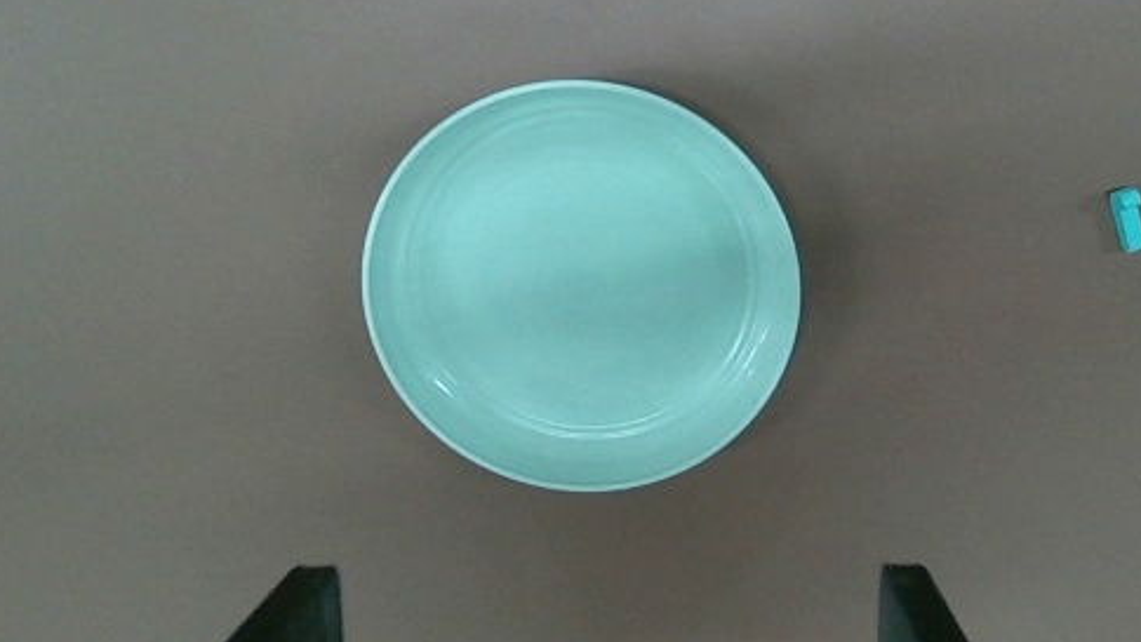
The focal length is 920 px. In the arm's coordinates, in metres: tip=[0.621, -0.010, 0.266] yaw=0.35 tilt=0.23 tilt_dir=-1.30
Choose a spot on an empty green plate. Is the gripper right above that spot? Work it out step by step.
Empty green plate: at (579, 285)
Where the gripper would land: (657, 192)
Error right in the image ≈ -0.038 m
Error up in the image ≈ -0.045 m
Image right, in the arm's axes = (cos(yaw), sin(yaw)) = (cos(0.35), sin(0.35)) = (0.939, 0.343)
Image up, in the arm's axes = (-sin(yaw), cos(yaw)) = (-0.343, 0.939)
Move = error right × image right + error up × image up = -0.038 × (0.939, 0.343) + (-0.045) × (-0.343, 0.939) = (-0.020, -0.055) m
Target = tip + move = (0.621, -0.010) + (-0.020, -0.055) = (0.601, -0.065) m
Length of the move = √((-0.020)² + (-0.055)²) = 0.059 m
Lined up (within 0.02 m)? 0.059 ≥ 0.02, so no
